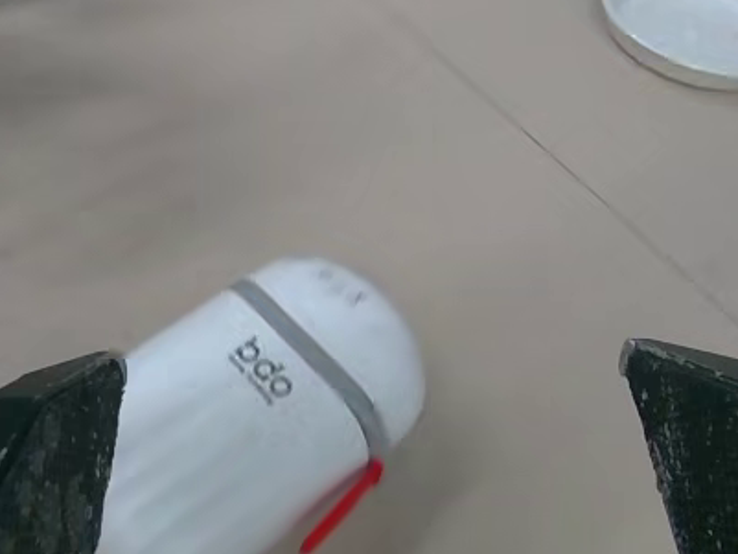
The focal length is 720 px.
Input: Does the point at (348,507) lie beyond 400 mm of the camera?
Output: Nope.
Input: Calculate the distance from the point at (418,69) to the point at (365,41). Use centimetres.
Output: 3
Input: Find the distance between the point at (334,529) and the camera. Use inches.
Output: 8
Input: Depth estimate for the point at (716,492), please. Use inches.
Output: 3
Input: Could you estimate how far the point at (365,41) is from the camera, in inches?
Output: 15
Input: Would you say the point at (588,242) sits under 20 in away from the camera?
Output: Yep.
